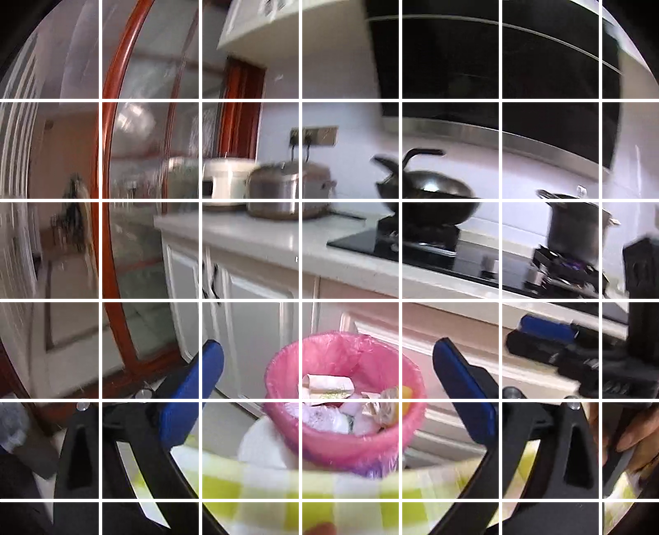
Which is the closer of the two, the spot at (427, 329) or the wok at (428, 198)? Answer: the spot at (427, 329)
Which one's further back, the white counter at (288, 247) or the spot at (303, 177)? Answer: the spot at (303, 177)
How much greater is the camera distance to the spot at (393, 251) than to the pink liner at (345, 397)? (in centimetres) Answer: 8.1cm
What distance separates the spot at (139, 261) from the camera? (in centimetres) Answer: 94.6cm
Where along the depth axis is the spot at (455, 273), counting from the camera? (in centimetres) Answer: 42.3cm
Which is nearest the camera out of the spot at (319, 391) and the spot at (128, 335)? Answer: the spot at (319, 391)
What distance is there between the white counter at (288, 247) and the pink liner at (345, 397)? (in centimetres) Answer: 32.1cm
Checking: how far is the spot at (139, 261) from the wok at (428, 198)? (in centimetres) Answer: 118.9cm
